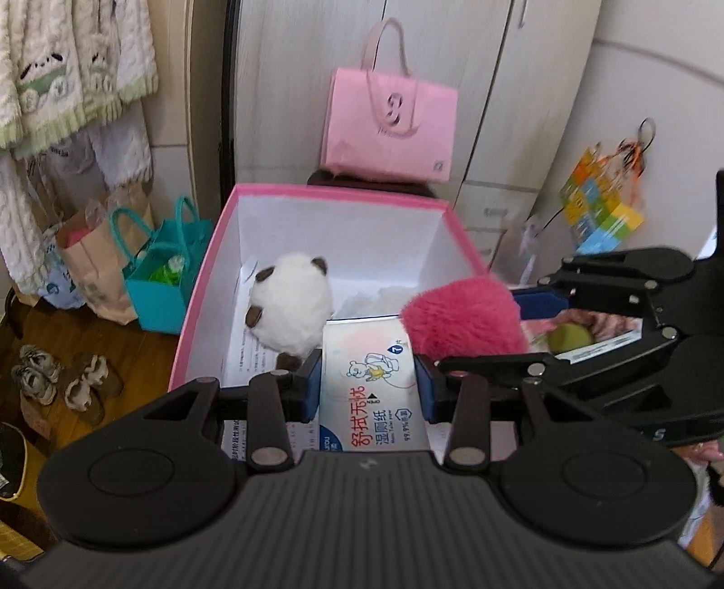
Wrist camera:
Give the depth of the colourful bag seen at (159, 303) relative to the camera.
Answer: 71.8 centimeters
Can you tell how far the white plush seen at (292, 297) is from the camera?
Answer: 24.3 centimeters
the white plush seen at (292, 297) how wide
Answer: 6.5 centimeters
